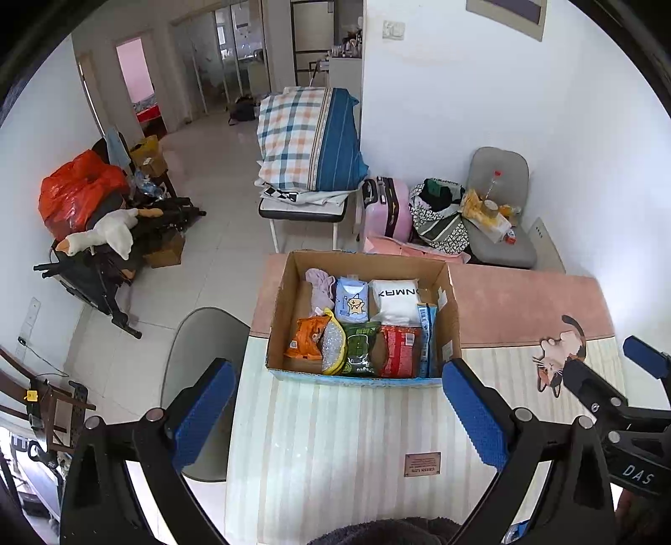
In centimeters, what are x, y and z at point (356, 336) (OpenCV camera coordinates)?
(3.7, 10.0, 49.1)

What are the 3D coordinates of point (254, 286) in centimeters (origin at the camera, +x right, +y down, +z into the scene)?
(-48.7, 1.2, 146.1)

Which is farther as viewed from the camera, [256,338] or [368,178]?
[368,178]

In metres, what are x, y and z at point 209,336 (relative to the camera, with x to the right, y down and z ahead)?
(-0.262, 0.107, 0.474)

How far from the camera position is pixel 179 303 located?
139.1 cm

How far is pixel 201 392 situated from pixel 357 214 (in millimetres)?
1490

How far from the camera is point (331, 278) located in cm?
55.8

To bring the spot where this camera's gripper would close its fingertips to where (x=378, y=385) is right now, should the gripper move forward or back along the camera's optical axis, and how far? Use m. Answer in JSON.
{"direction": "forward", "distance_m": 0.316}

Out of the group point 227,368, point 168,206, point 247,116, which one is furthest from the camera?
point 247,116

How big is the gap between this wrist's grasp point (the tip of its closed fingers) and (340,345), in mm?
363

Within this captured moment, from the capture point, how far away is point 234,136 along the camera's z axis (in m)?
2.655

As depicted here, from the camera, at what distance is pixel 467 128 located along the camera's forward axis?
0.948 meters

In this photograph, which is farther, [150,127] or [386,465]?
[150,127]

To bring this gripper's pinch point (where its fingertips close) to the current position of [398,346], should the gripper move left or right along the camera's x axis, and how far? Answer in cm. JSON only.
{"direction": "right", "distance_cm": 11.8}

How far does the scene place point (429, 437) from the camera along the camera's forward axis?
0.417m

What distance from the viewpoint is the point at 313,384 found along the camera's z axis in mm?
483

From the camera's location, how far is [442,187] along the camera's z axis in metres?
1.218

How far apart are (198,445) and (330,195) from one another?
1199mm

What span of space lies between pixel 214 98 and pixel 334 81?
2.975 meters

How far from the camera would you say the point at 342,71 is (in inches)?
65.64

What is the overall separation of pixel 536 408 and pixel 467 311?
316 mm

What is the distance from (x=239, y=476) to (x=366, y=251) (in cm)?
99.2

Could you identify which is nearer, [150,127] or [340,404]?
[340,404]

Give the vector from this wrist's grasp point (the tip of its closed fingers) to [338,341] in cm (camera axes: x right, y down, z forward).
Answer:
(0.2, 7.4, 35.8)

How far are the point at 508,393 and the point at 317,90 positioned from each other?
1.467 meters

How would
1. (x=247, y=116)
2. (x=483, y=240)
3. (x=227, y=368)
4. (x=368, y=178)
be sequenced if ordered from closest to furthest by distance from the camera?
(x=227, y=368), (x=483, y=240), (x=368, y=178), (x=247, y=116)

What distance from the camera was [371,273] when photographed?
561mm
